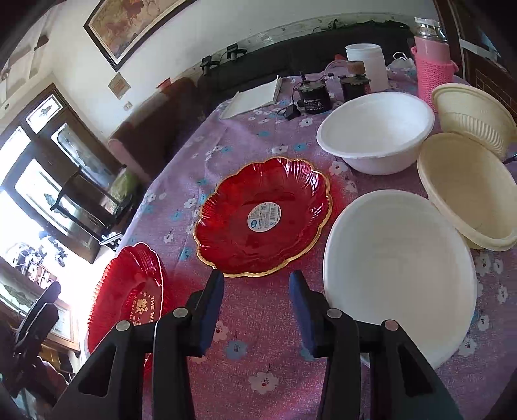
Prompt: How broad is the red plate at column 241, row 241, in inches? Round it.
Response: 6 inches

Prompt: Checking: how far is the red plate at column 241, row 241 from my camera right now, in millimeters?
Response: 232 millimeters

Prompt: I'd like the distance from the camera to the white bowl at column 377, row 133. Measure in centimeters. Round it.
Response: 21 centimeters

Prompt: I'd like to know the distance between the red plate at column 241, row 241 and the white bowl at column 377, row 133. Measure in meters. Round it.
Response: 0.23 meters

